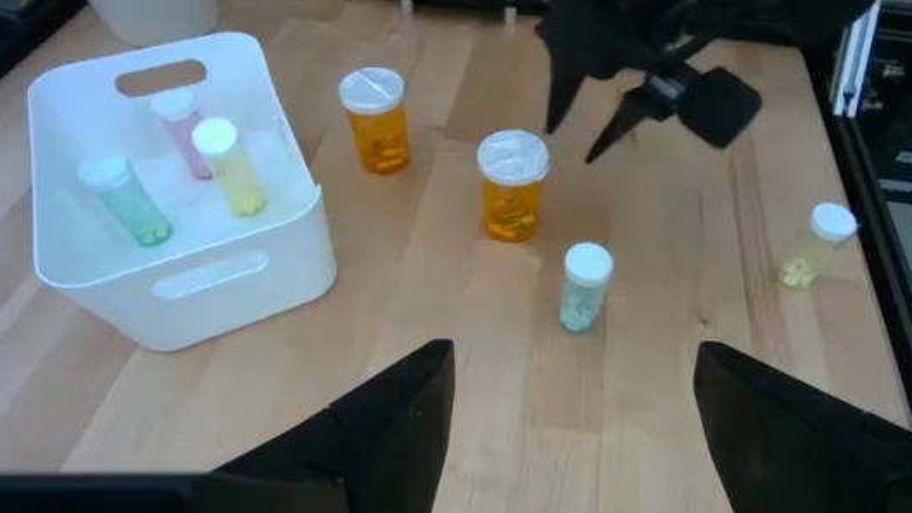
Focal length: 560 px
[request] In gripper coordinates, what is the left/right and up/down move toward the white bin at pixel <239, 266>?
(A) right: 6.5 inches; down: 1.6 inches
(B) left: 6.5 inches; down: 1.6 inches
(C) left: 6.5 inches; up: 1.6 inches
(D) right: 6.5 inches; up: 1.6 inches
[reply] B
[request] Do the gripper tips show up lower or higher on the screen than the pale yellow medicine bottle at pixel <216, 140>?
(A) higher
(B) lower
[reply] B
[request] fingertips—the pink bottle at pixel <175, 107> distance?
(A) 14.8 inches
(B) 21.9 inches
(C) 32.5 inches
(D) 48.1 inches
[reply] A
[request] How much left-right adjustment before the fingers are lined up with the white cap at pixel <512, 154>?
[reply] Left: 0.7 inches.
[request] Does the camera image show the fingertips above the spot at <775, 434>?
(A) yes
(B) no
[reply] A
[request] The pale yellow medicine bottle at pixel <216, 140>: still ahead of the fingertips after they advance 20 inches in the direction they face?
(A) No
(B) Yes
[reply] A
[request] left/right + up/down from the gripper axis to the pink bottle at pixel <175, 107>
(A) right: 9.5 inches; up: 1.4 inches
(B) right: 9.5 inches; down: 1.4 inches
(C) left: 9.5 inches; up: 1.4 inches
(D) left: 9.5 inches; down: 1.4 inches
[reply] C
